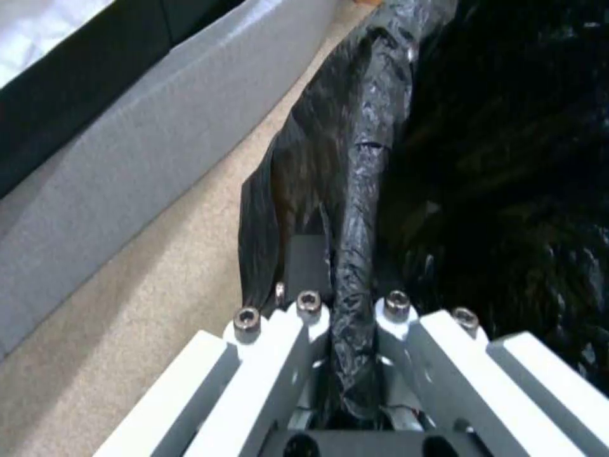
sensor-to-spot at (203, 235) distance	55.0 cm.
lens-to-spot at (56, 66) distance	34.2 cm.
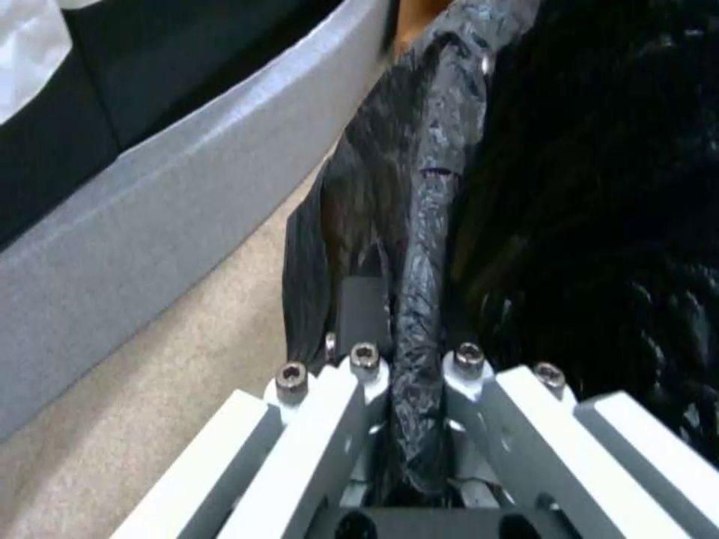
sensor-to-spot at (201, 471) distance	6.6 cm.
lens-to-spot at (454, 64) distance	11.7 cm.
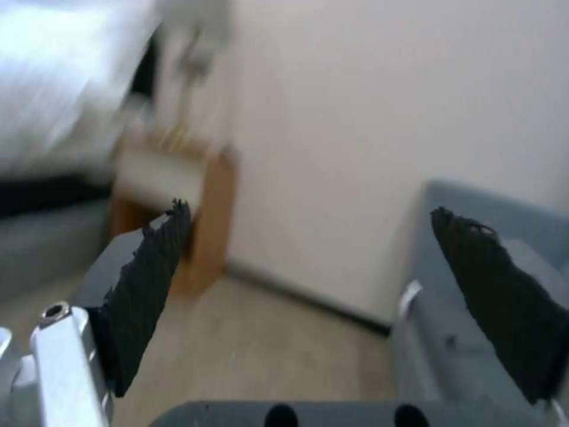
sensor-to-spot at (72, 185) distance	102.9 cm.
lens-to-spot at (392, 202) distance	126.2 cm.
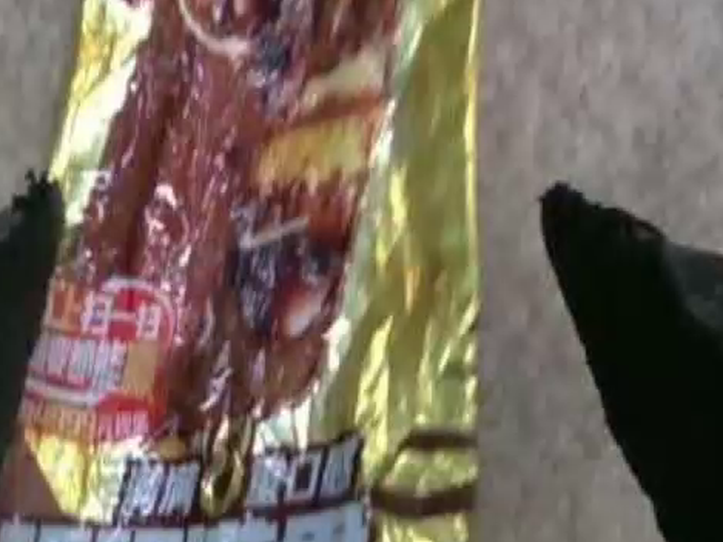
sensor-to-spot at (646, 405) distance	11.1 cm.
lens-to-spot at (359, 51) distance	14.6 cm.
